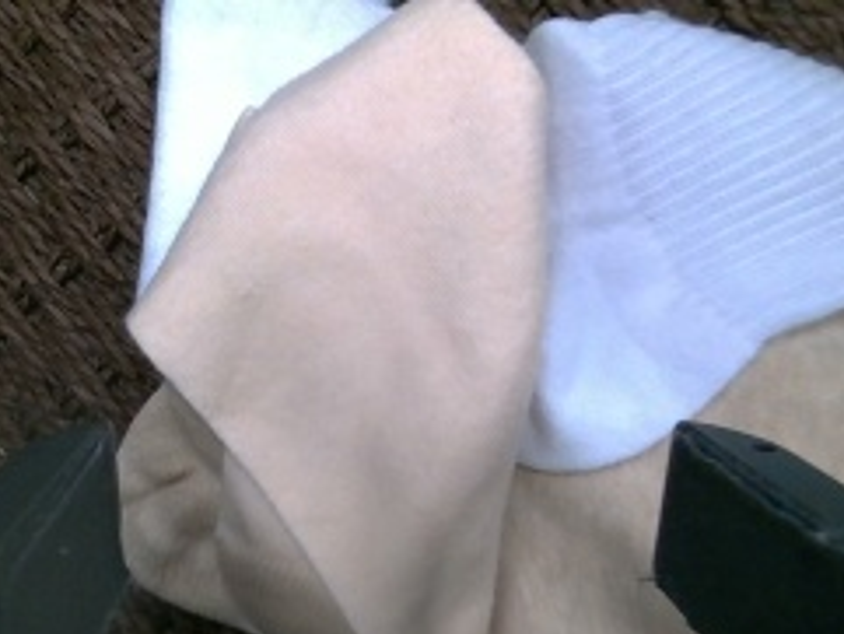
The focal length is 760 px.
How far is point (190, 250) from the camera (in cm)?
13.1
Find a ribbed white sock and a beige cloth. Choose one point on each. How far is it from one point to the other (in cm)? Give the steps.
Ribbed white sock: pixel (782, 190), depth: about 13.4 cm
Beige cloth: pixel (334, 320), depth: about 12.9 cm
Gap in the image plane: about 8.3 cm
Depth gap = 13.4 - 12.9 = 0.5 cm
Distance = sqrt(gap in the image plane^2 + depth gap^2) = sqrt(8.3^2 + 0.5^2) = 8.3 cm
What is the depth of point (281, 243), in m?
0.130
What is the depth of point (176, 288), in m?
0.130
